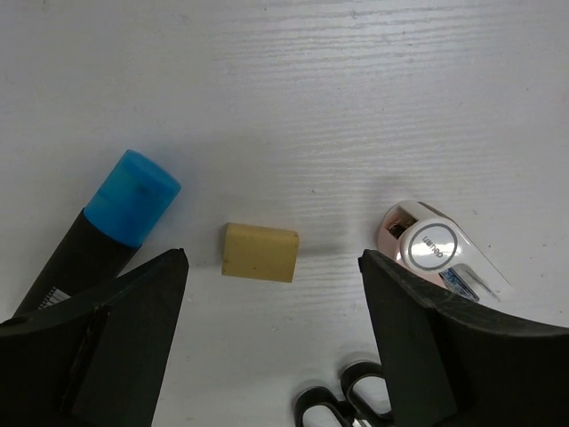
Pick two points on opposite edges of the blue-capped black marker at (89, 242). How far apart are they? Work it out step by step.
True size ≈ 2.6 cm
Edges: (70, 229), (124, 267)
Apparent size = sqrt((124 - 70)^2 + (267 - 229)^2) = 66 px
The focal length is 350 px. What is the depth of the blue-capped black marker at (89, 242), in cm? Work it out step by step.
Depth = focal length * true size / apparent size = 350 * 2.6 / 66 = 13.8 cm
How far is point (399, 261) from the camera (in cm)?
14.6
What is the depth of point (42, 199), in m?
0.149
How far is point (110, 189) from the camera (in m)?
0.136
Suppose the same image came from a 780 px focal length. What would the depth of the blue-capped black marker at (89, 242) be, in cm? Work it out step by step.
Depth = focal length * true size / apparent size = 780 * 2.6 / 66 = 30.7 cm
